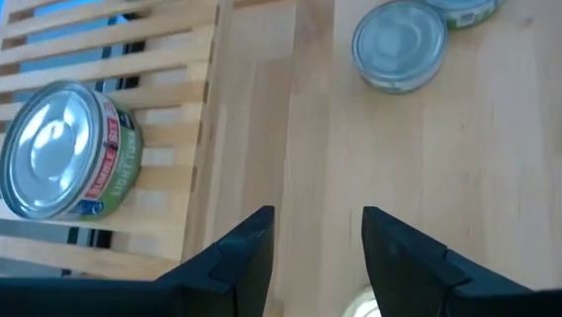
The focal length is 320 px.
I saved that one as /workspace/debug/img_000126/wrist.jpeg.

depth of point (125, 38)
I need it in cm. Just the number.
23.8
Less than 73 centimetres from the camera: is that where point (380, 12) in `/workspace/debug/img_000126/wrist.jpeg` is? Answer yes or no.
Yes.
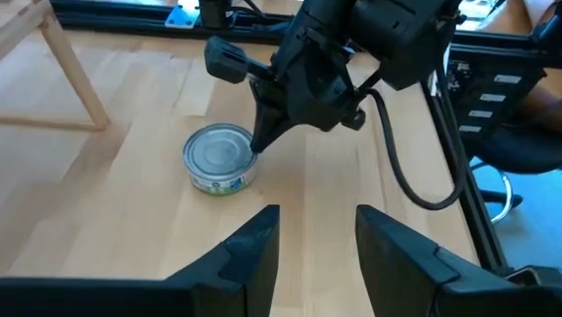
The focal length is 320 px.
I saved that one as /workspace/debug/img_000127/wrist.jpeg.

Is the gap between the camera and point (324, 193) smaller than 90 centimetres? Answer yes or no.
Yes.
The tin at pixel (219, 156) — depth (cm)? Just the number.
36.5
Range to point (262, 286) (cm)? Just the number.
6.9
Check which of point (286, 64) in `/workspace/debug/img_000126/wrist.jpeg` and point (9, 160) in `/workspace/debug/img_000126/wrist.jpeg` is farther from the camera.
point (286, 64) in `/workspace/debug/img_000126/wrist.jpeg`
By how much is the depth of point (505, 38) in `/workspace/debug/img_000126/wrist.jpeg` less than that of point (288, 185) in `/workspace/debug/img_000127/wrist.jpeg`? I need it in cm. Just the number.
8.6
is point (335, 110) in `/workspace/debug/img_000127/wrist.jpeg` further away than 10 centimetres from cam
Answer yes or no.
Yes.
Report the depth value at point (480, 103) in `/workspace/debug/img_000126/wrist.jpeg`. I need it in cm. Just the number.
28.9
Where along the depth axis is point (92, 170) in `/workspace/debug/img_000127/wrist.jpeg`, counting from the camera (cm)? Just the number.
38.2
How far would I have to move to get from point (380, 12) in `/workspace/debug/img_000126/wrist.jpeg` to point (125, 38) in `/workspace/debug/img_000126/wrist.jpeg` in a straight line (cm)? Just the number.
23.2
